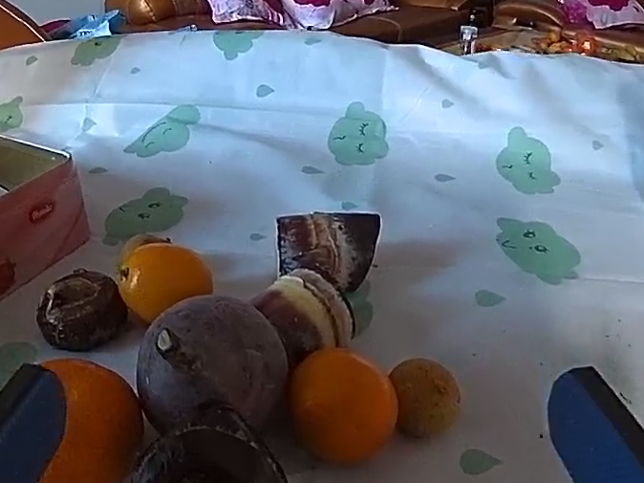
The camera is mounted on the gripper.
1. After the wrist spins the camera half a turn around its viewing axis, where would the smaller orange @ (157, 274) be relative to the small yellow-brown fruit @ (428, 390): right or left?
right
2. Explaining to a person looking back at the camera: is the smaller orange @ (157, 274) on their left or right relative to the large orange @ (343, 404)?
right
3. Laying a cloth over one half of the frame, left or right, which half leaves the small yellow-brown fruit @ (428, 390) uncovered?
left
